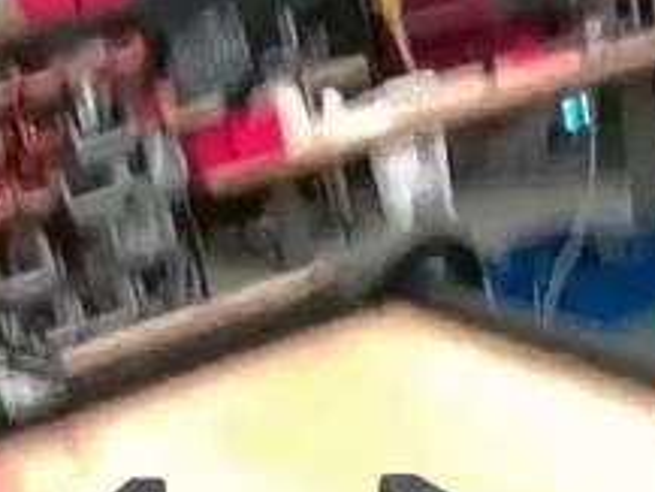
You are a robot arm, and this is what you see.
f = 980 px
In camera coordinates, the surface at [623, 55] has a depth of 2.89 m.
Looking through the camera, the surface at [25, 110] is about 2.21 m away.
Of the surface at [95, 31] and the surface at [568, 7], the one farther from the camera is the surface at [568, 7].
Between the surface at [131, 95] and the surface at [363, 227], the one closer to the camera is the surface at [131, 95].
The camera is separated from the surface at [19, 58] by 2.20 m.
The surface at [623, 55] and the surface at [19, 58] are 1.64 m apart.
